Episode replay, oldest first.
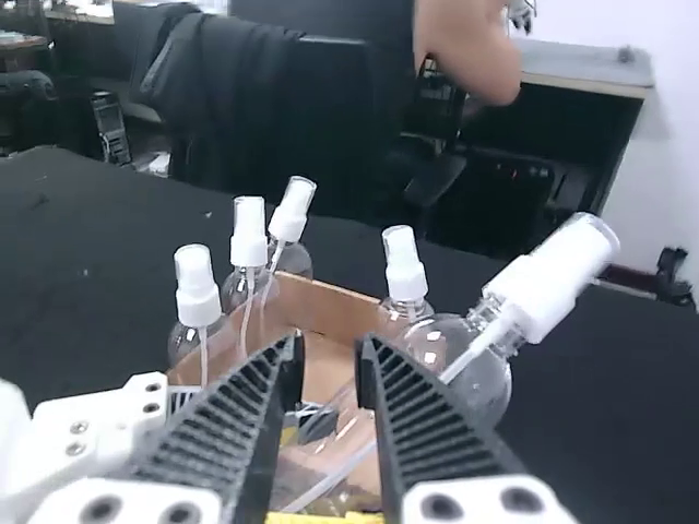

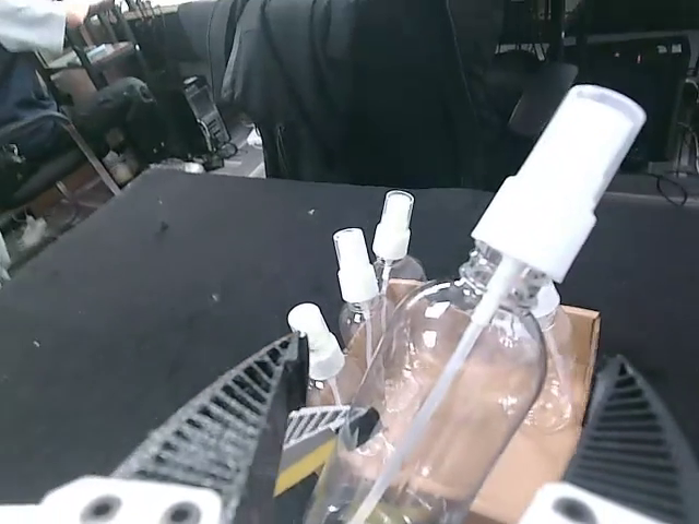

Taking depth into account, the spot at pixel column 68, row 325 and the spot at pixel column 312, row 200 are 29 cm apart.
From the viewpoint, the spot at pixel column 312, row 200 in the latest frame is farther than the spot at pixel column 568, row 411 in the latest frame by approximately 26 cm.
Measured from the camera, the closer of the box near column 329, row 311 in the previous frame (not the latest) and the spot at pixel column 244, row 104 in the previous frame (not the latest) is the box near column 329, row 311 in the previous frame (not the latest).
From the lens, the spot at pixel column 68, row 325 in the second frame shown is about 52 cm away.
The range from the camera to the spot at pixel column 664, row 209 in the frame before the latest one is 154 cm.
